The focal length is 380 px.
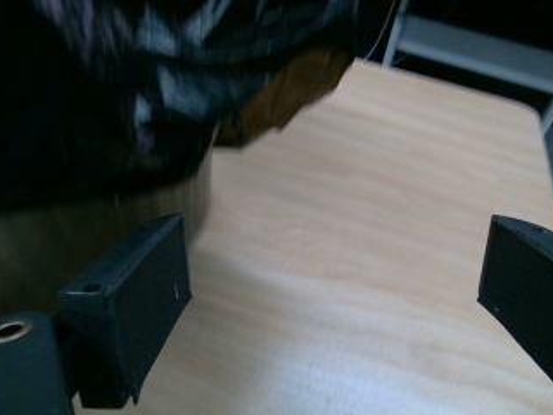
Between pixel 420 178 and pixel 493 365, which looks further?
pixel 420 178

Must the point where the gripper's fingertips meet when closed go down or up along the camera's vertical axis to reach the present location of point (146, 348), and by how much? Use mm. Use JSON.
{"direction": "down", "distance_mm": 21}

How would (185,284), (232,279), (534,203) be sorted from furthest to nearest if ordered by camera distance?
(534,203), (232,279), (185,284)

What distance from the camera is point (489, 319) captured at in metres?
0.200

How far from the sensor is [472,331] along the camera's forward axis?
0.639 ft

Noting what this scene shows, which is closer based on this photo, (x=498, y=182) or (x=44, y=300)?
(x=44, y=300)

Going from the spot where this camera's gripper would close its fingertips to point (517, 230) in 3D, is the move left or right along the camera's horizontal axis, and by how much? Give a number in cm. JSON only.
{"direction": "right", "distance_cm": 3.8}

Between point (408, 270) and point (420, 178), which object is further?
point (420, 178)

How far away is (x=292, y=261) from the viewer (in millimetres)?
220

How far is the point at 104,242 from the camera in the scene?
162 mm

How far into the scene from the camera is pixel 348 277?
0.705 feet

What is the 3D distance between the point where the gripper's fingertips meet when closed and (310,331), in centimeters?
9.5

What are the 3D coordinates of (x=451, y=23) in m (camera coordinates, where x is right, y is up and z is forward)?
(0.810, 0.850, 1.670)

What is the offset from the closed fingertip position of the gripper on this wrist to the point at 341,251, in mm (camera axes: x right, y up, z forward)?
(24, -21, 118)

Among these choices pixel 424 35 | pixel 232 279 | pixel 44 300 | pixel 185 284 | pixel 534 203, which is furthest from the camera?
pixel 424 35

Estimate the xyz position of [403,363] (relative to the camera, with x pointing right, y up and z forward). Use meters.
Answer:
(0.062, -0.077, 0.179)

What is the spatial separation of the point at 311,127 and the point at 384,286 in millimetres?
170

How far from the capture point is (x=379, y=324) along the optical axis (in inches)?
7.64

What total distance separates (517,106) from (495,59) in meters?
1.374

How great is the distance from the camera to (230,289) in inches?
8.02

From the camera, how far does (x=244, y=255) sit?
0.221 m

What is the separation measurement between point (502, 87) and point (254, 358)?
205.6 cm

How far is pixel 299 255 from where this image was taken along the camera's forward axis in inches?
8.84

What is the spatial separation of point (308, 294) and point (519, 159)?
0.251 m

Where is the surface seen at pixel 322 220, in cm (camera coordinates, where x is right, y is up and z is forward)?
(3.1, -0.9, 24.8)

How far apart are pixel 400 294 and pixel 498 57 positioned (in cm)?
169.6

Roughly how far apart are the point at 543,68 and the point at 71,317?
6.161ft
